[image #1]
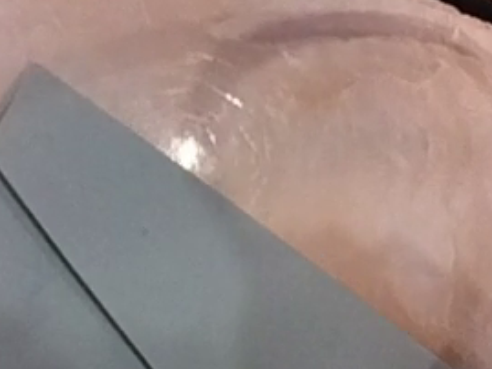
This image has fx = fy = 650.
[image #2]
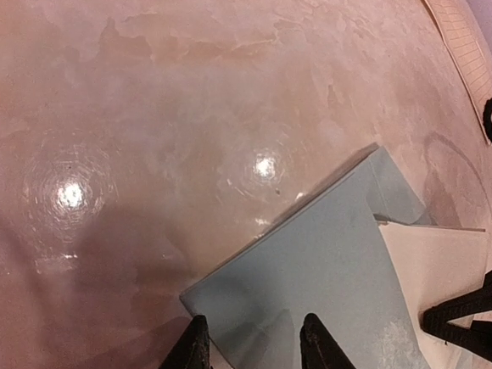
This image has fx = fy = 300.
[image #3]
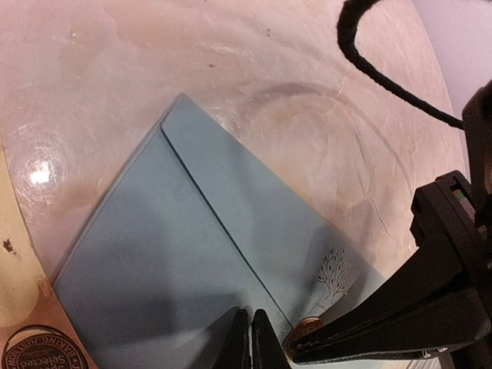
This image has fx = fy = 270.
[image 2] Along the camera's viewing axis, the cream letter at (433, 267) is 14.8 centimetres out.
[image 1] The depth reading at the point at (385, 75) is 14.2 centimetres.
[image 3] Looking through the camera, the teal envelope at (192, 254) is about 8.9 centimetres away.
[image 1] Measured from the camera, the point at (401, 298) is 12.9 centimetres away.
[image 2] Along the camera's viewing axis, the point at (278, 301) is 11.3 centimetres out.
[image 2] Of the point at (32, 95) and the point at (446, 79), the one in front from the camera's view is the point at (32, 95).
